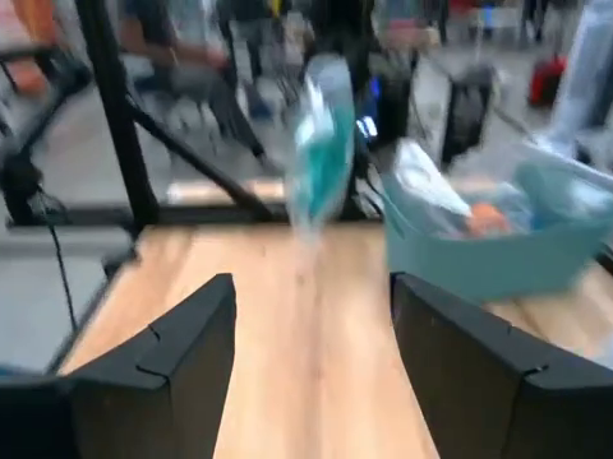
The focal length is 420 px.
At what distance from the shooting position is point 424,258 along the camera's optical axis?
51.4cm

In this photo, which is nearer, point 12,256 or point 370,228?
point 370,228

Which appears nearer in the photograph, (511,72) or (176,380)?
(176,380)

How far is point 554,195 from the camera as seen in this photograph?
589 mm

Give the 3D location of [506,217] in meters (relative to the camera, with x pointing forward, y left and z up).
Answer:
(0.517, -0.240, 0.015)

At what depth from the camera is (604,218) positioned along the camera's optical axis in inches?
21.42

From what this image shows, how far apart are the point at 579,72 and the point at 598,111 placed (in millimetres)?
996

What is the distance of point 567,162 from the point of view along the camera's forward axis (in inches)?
22.85

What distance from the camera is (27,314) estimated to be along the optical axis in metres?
1.60

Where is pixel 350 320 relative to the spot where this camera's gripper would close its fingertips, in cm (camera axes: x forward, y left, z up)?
(43.3, -5.4, -10.0)

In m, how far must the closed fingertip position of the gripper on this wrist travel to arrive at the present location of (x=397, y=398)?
0.38

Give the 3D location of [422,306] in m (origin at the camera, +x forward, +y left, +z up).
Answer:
(0.089, -0.024, -0.016)

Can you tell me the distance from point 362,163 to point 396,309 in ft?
1.91

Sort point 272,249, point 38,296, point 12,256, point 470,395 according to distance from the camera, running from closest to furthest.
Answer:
point 470,395 → point 272,249 → point 38,296 → point 12,256

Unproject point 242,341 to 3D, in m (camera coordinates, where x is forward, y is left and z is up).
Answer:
(0.514, 0.082, -0.140)

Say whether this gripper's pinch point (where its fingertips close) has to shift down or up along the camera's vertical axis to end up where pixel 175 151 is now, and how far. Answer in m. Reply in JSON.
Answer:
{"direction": "up", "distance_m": 0.148}

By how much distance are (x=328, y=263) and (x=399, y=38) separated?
1.098 feet

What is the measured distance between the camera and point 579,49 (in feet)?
8.20

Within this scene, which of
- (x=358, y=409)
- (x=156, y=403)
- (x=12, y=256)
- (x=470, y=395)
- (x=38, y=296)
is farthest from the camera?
(x=12, y=256)

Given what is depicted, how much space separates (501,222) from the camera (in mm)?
516

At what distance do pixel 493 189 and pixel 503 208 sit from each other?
0.090ft

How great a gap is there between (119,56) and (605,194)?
2.304ft

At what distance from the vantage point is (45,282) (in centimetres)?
177.8

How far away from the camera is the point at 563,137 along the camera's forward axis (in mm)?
2806

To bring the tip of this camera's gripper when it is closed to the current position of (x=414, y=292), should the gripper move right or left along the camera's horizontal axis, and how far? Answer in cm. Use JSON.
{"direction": "right", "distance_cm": 2.1}

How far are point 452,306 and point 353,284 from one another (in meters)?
0.52

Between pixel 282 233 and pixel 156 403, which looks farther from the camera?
pixel 282 233
